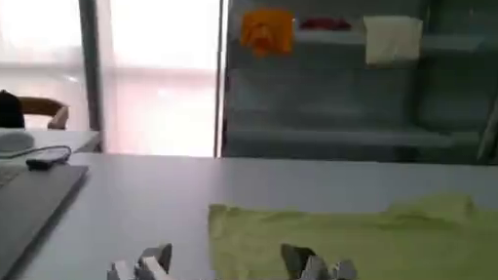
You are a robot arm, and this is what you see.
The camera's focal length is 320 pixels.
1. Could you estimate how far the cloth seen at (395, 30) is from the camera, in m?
1.118 m
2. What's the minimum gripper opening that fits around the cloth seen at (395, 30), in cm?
19.3 cm
